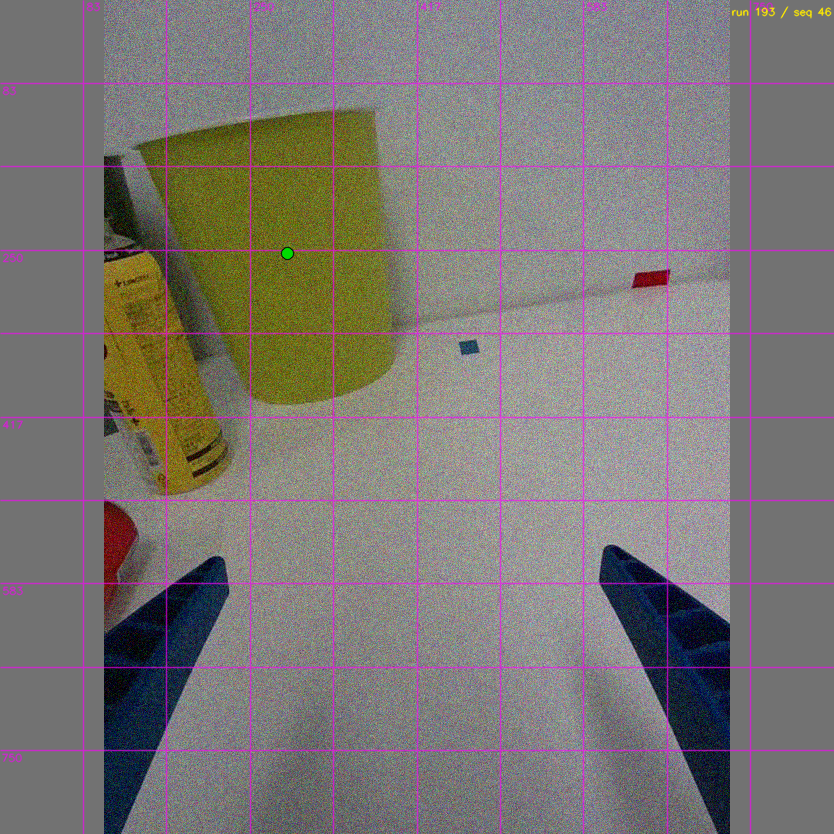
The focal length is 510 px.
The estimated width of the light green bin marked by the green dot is 0.17 m.
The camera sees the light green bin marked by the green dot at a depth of 0.40 m.
